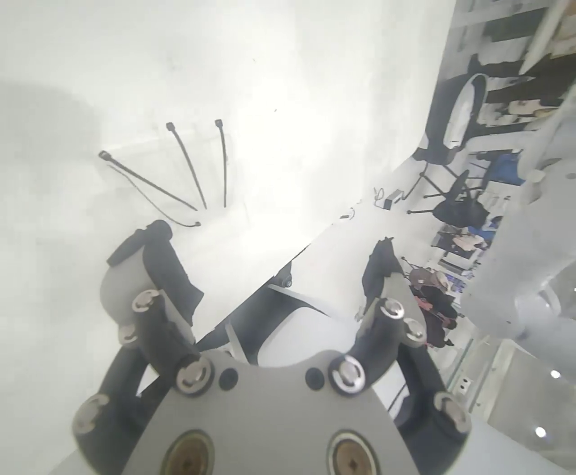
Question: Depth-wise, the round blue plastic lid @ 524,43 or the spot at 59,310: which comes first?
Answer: I'd need a view that shows the round blue plastic lid, and this one doesn't.

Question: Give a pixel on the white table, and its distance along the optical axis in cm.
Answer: 292,80, 22.4 cm

